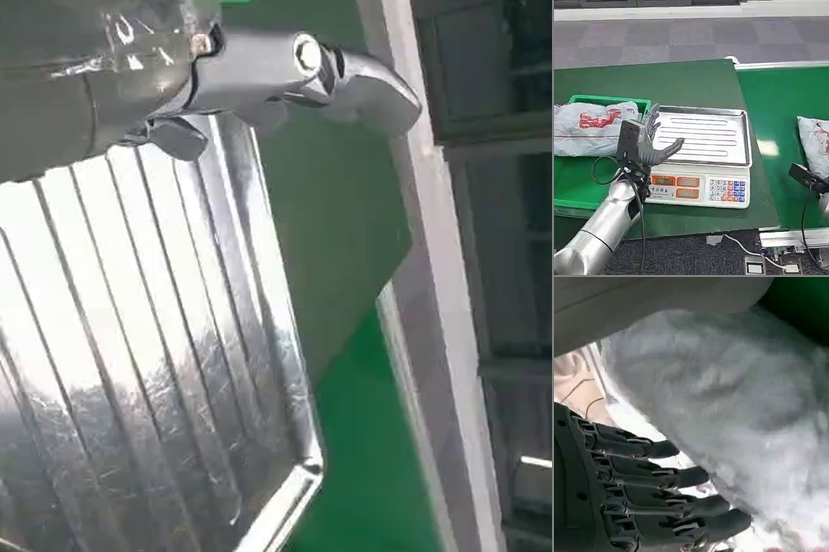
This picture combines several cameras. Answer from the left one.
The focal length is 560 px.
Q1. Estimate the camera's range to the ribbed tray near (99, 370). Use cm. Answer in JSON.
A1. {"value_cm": 26}

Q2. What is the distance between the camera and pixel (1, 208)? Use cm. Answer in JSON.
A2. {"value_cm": 23}

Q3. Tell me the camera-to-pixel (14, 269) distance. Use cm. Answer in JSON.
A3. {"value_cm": 23}

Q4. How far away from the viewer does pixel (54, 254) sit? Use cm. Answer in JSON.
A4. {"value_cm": 25}

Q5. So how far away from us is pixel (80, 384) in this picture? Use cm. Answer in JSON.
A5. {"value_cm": 25}

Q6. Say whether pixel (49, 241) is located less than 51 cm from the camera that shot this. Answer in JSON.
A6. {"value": true}

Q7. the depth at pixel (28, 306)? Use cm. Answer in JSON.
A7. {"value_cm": 23}

